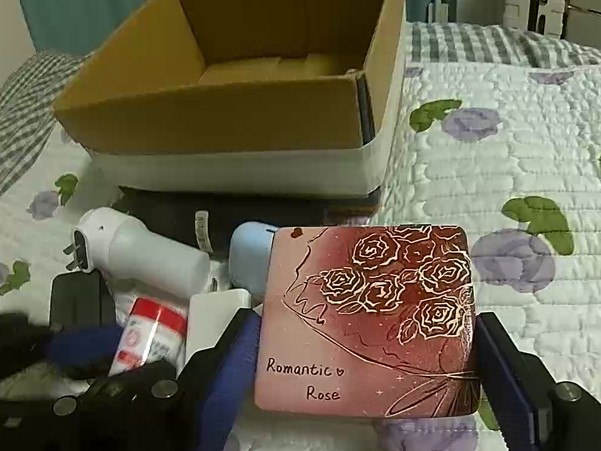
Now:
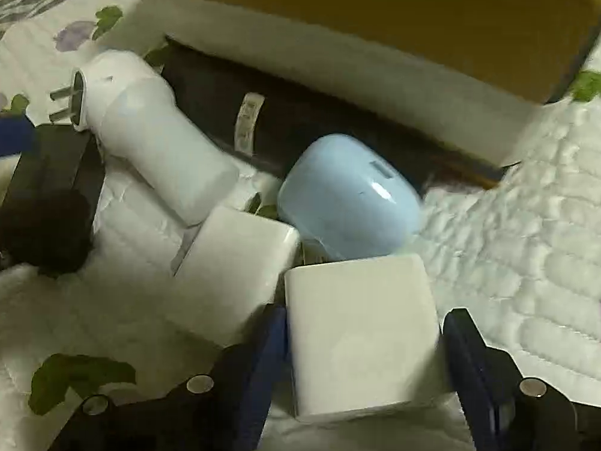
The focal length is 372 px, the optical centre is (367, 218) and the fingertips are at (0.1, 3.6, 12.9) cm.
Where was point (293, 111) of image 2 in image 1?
[231, 212]
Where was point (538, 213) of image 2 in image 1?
[408, 219]
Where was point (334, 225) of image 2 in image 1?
[268, 278]
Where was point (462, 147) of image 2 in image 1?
[336, 193]
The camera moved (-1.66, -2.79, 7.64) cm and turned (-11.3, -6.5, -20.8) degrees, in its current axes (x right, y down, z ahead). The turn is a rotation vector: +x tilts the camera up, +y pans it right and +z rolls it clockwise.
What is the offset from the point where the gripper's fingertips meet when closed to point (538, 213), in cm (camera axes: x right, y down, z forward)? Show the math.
Match in image 1: (408, 219)
Lens distortion: too large to triangulate
Depth ~ 14.9 cm
Right of the camera ~ 7.4 cm
Down from the camera ~ -0.2 cm
Offset = (right, down, depth) - fingertips = (7.4, -0.2, 14.9) - (0.1, 3.6, 12.9) = (7.3, -3.8, 2.0) cm
Between the fingers? no
